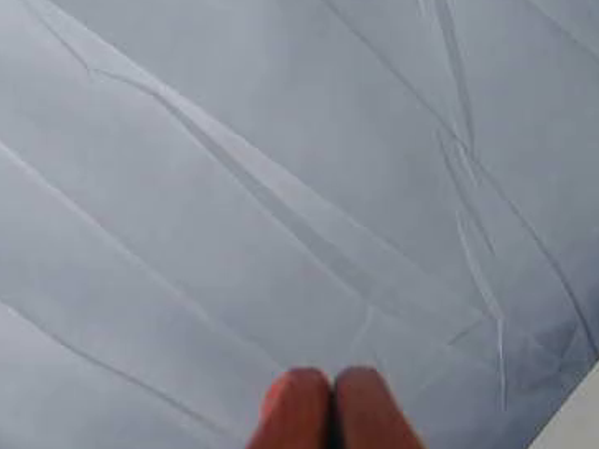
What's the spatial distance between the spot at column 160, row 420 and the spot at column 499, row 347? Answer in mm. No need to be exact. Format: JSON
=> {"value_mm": 333}
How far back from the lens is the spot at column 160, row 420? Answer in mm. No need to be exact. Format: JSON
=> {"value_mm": 785}
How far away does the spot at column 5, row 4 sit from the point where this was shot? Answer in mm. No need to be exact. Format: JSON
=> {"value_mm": 737}
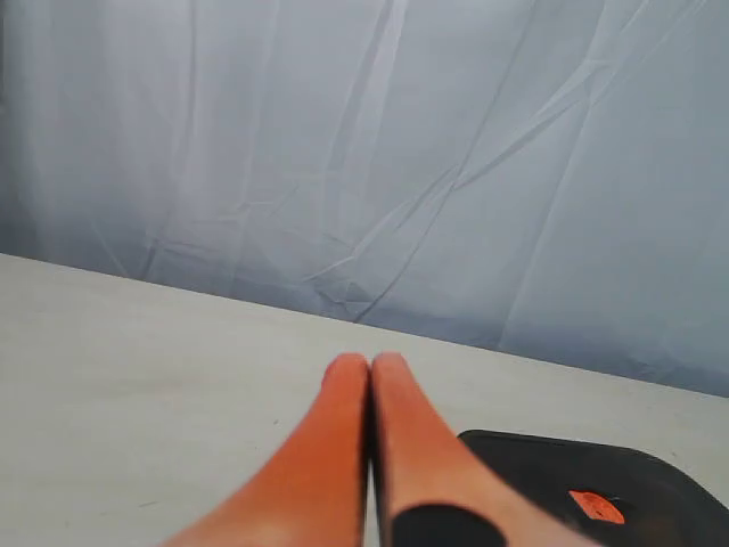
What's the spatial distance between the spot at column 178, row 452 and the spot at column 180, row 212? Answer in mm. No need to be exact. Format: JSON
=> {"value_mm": 390}
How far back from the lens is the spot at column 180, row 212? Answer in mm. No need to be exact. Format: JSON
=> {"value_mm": 745}
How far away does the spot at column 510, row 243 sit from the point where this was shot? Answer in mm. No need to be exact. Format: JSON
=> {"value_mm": 798}
